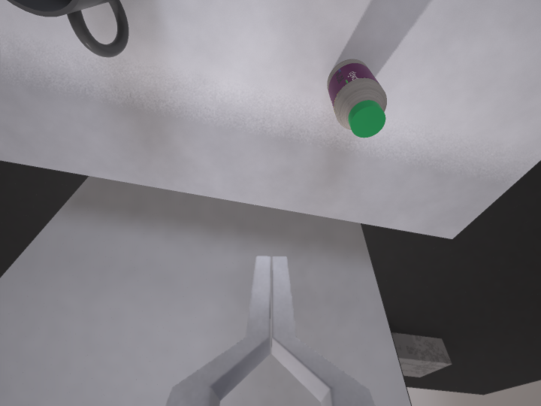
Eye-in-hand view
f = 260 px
I'm wondering how far the spot at (391, 35) is from the bottle seen at (357, 98). Measure in centimetres. Round it. -> About 10 cm.
I'm wondering how far the spot at (188, 140) is from the spot at (515, 148). Measure in centimetres. Round it. -> About 45 cm.
I'm wondering how far the spot at (170, 175) is from the spot at (378, 21). Measure in centimetres. Round it. -> About 34 cm.
